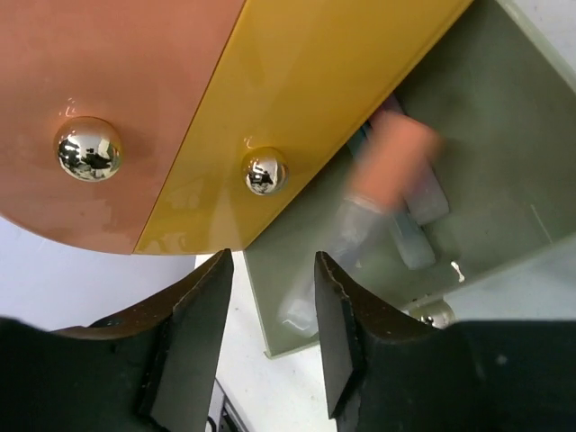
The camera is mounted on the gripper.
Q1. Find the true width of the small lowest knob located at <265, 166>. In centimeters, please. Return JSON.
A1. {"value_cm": 2.1}

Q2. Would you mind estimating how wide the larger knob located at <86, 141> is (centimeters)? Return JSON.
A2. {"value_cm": 2.2}

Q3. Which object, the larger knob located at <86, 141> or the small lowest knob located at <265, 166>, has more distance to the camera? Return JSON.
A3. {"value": "small lowest knob"}

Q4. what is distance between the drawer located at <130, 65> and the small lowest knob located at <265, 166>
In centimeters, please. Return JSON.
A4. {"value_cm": 6.8}

